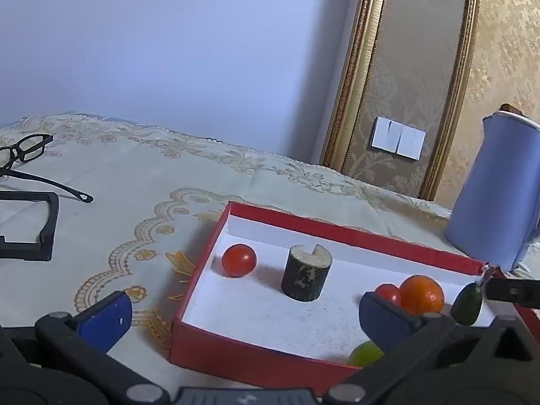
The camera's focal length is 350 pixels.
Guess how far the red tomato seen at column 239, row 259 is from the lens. Somewhere near 10.6 inches.
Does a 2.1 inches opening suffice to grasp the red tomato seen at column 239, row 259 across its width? yes
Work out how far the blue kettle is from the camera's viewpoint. The depth is 16.2 inches.
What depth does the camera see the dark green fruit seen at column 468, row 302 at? 10.4 inches, roughly.
